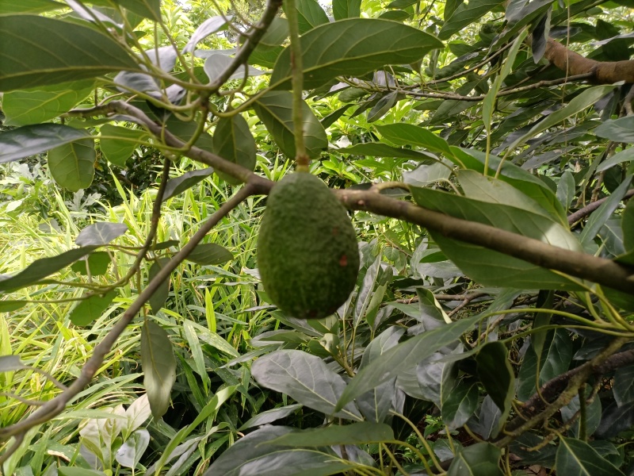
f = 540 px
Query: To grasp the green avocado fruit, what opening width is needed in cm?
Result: about 6.7cm
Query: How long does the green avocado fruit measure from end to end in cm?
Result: about 10.0cm
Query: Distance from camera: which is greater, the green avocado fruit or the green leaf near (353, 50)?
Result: the green leaf
